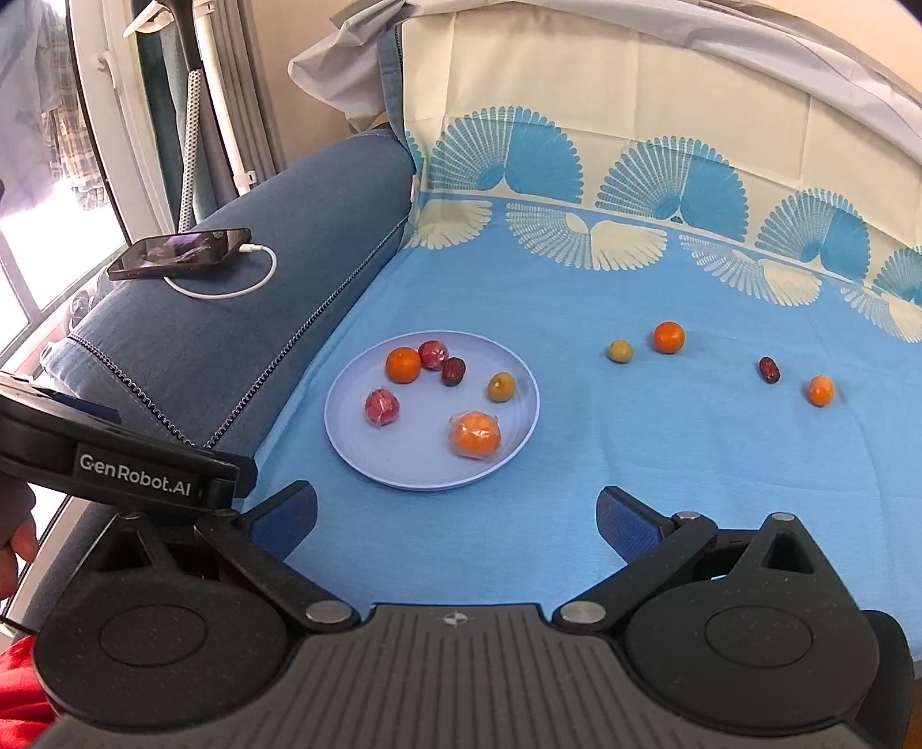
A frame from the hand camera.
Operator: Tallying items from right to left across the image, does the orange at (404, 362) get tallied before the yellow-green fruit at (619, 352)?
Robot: no
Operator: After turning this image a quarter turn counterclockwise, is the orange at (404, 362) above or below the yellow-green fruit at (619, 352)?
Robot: below
